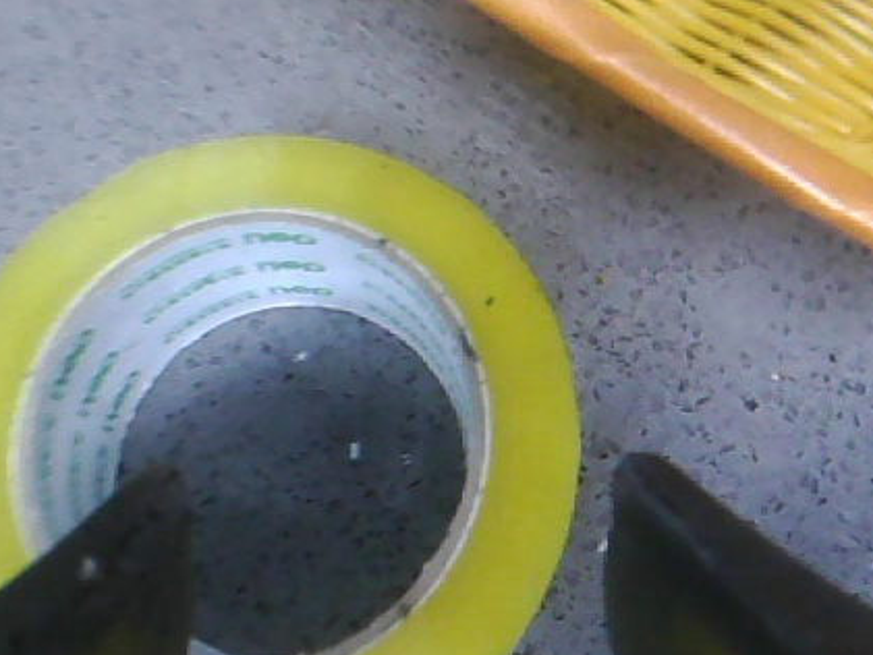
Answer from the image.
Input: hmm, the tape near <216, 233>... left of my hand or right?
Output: Left.
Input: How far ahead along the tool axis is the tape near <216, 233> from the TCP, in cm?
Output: About 7.6cm.
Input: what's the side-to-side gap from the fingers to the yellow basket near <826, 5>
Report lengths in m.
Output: Right 0.100m.
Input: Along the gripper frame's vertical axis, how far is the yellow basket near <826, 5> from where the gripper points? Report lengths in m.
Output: Up 0.051m.
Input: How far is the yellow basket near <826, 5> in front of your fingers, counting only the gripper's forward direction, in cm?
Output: About 13.9cm.
